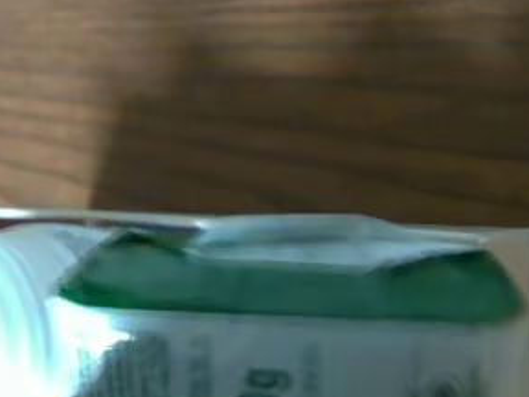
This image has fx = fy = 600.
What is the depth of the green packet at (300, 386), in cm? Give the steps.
Actual size ≈ 5.1 cm
Endpoints: (79, 386), (509, 386)
Apparent size = 509 − 79 = 430 px
Depth = focal length × actual size / apparent size = 600 × 5.1 / 430 = 7.1 cm
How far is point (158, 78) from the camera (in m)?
0.250
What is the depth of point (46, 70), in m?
0.283
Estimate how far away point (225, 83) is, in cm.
23.4
